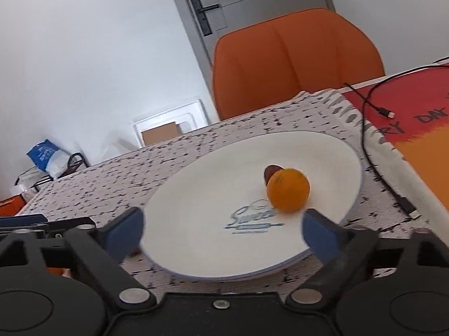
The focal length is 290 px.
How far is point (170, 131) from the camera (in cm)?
180.6
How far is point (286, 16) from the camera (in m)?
0.804
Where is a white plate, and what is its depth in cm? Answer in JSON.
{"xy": [214, 225], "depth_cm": 27.4}
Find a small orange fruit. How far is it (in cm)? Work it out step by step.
Location: (288, 186)
Endpoints: (288, 168), (288, 212)
Apparent size = 212 − 168 = 44 px
Real size ≈ 3.8 cm
Distance = focal length × real size ÷ apparent size = 290 × 3.8 ÷ 44 = 25.0 cm
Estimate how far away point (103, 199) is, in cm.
41.2
